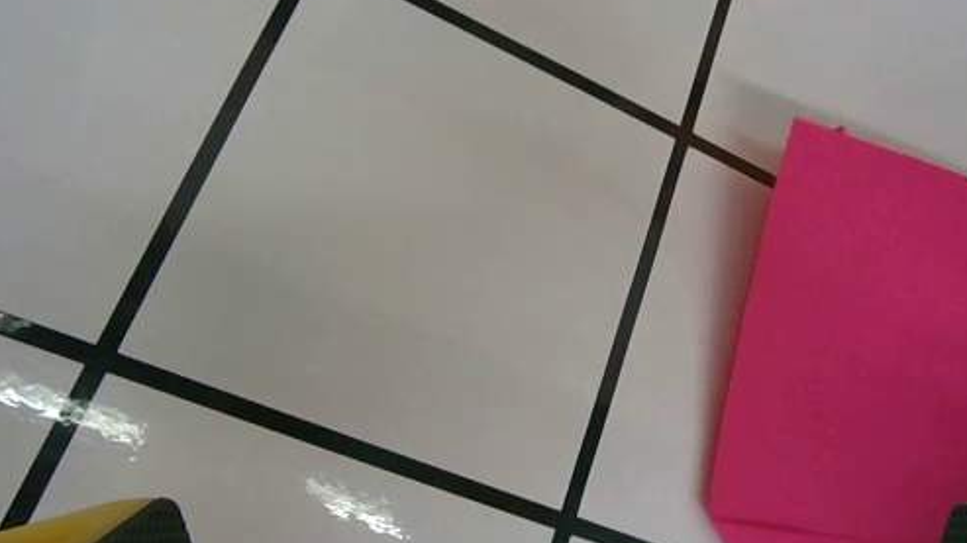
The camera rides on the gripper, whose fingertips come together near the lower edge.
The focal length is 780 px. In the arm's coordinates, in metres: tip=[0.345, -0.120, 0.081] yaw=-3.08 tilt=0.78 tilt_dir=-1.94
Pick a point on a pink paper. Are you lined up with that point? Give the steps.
Pink paper: pixel (885, 373)
Spot straight below the gripper: (425, 498)
Gap right in the picture: about 0.120 m
Gap up in the picture: about 0.029 m
Picture right, in the arm's axes = (cos(yaw), sin(yaw)) = (cos(-3.08), sin(-3.08)) = (-0.998, -0.062)
Picture up, in the arm's axes = (-sin(yaw), cos(yaw)) = (0.062, -0.998)
Move = gap right * picture right + gap up * picture up = 0.120 * (-0.998, -0.062) + 0.029 * (0.062, -0.998) = (-0.118, -0.036) m
New position = tip + move = (0.345, -0.120) + (-0.118, -0.036) = (0.227, -0.156) m
Distance to move = sqrt((-0.118)^2 + (-0.036)^2) = 0.123 m
Lined up (within 0.02 m)? 0.123 >= 0.02, so no
